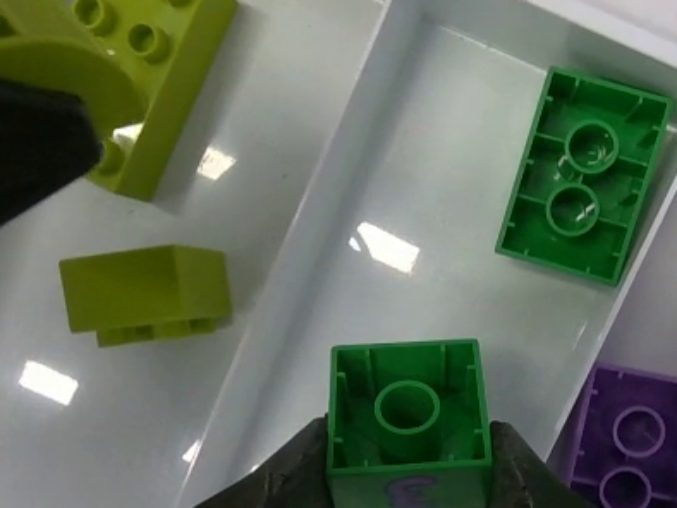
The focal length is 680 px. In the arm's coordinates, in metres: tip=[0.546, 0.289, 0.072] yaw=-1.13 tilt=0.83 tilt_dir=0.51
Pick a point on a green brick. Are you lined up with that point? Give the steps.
Green brick: pixel (409, 447)
Going straight down, the gripper lands at: (412, 436)
Gap right in the image ≈ 0.001 m
Gap up in the image ≈ 0.000 m
Image right, in the arm's axes = (cos(yaw), sin(yaw)) = (cos(-1.13), sin(-1.13)) = (0.427, -0.904)
Image up, in the arm's axes = (-sin(yaw), cos(yaw)) = (0.904, 0.427)
Move = gap right × image right + gap up × image up = 0.001 × (0.427, -0.904) + 0.000 × (0.904, 0.427) = (0.000, -0.001) m
Target = tip + move = (0.546, 0.289) + (0.000, -0.001) = (0.546, 0.288) m
Length of the move = √(0.000² + (-0.001)²) = 0.001 m
Lined up (within 0.02 m)? 0.001 < 0.02, so yes
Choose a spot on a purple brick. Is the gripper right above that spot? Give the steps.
Purple brick: pixel (631, 464)
Going straight down, the gripper lands at: (412, 436)
Gap right in the image ≈ 0.054 m
Gap up in the image ≈ -0.012 m
Image right, in the arm's axes = (cos(yaw), sin(yaw)) = (cos(-1.13), sin(-1.13)) = (0.427, -0.904)
Image up, in the arm's axes = (-sin(yaw), cos(yaw)) = (0.904, 0.427)
Move = gap right × image right + gap up × image up = 0.054 × (0.427, -0.904) + (-0.012) × (0.904, 0.427) = (0.012, -0.054) m
Target = tip + move = (0.546, 0.289) + (0.012, -0.054) = (0.558, 0.235) m
Length of the move = √(0.012² + (-0.054)²) = 0.055 m
Lined up (within 0.02 m)? 0.055 ≥ 0.02, so no
